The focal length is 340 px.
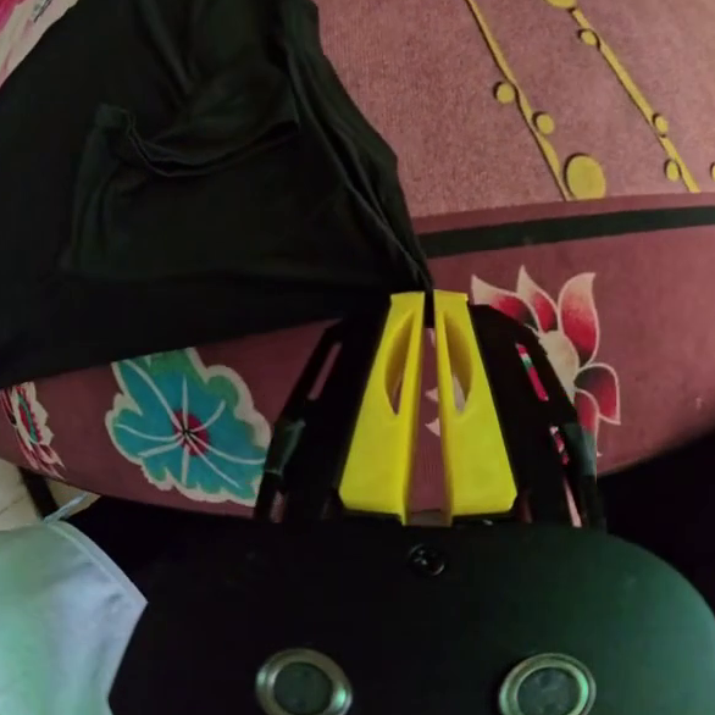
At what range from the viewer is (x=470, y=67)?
6.03 inches

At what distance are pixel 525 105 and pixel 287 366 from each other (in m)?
0.224

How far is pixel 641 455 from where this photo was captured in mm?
201

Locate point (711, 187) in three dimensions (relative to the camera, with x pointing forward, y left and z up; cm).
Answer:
(13.4, -25.2, 11.3)

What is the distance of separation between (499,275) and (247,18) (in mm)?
254

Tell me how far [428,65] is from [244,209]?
0.487 feet

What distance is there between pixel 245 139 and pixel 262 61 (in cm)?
5.8

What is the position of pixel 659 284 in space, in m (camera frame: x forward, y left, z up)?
(0.163, -0.198, 0.041)

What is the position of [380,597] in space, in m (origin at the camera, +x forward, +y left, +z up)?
(0.047, -0.002, -0.037)

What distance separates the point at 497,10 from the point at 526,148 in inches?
4.39

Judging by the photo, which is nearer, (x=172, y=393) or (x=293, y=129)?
(x=293, y=129)

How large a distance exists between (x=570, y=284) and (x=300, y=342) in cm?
17.1

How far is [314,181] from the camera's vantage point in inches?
7.24

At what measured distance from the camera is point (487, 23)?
0.465 ft

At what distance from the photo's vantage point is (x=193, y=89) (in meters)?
0.181

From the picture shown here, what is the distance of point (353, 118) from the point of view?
171mm

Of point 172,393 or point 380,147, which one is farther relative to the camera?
point 172,393

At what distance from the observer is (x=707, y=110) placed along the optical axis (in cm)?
11.6

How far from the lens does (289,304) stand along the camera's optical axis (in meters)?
0.207

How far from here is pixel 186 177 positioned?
0.651 ft

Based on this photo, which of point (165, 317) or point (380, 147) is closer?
point (380, 147)
